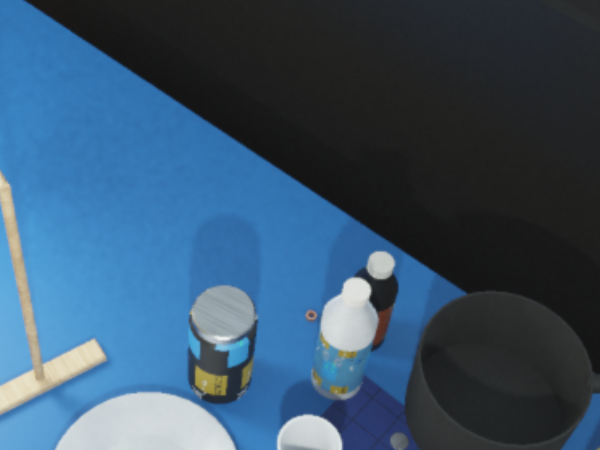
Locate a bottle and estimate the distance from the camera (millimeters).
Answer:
(344,342), 1230 millimeters

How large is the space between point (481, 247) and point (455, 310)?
408mm

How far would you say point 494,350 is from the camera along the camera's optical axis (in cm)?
139.3

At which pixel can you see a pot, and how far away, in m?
(513, 389), 1.362 m

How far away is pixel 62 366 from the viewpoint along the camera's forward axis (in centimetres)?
131.6

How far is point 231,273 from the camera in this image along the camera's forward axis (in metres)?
1.43

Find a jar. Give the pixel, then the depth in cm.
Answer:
(221,344), 120.8 cm

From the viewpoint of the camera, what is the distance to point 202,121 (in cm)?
158.7

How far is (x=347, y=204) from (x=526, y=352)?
1.844 feet

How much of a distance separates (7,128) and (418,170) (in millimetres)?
617

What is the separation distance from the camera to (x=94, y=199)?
4.873 ft

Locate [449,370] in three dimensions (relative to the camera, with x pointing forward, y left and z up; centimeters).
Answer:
(137.0, -18.5, -18.0)

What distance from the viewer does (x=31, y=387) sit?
129.6 cm

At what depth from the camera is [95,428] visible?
127.1 cm

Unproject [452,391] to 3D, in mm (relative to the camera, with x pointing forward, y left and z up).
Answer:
(1353, -186, -203)

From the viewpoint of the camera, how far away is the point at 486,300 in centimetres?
132.1
